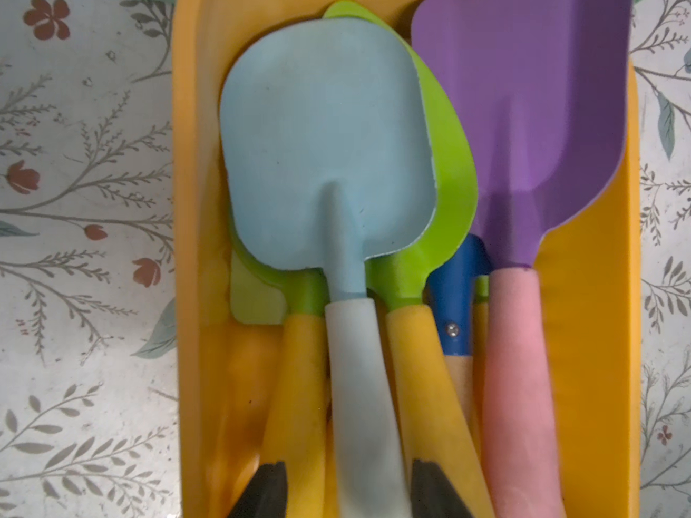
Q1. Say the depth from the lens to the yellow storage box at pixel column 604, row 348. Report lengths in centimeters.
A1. Approximately 14.2 cm

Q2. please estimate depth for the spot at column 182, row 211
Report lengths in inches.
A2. Approximately 3.7 in

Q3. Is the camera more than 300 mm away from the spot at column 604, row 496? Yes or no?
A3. No

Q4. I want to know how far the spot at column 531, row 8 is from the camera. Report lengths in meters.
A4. Approximately 0.136 m

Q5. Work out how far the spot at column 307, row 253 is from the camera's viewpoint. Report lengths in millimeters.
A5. Approximately 132 mm

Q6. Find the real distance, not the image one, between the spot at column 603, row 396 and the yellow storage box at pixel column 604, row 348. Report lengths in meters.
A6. Approximately 0.018 m

